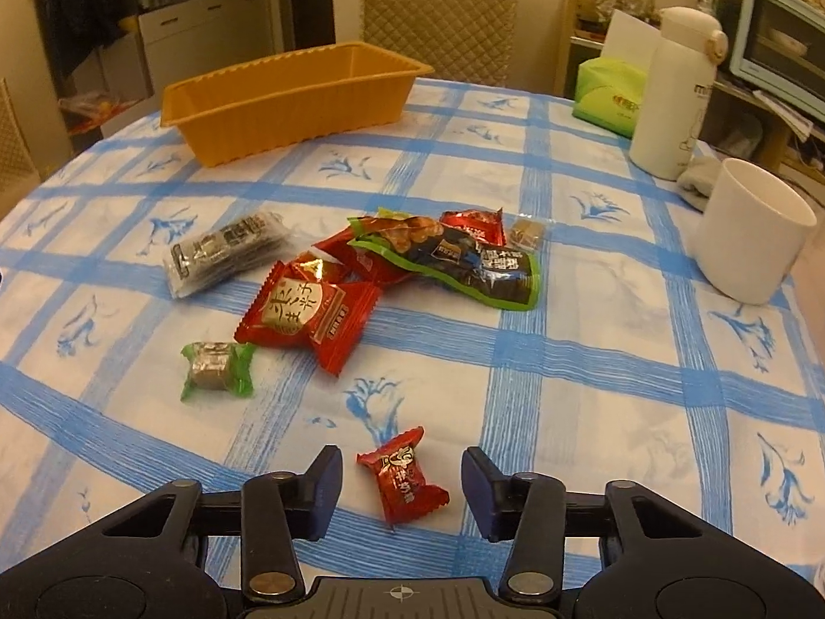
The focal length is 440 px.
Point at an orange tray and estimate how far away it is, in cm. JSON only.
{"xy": [276, 101], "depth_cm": 34.5}
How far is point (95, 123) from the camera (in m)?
1.601
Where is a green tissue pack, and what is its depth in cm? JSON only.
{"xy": [609, 88], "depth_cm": 41.2}
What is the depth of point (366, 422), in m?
0.201
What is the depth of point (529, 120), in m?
0.452
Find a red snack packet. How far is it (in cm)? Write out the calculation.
Location: (406, 494)
Opposite edges: (388, 441), (424, 515)
Size in the image = √((424 - 388)² + (515 - 441)²) = 82 px
Actual size ≈ 3.3 cm
Depth = focal length · actual size / size in the image = 440 · 3.3 / 82 = 17.7 cm
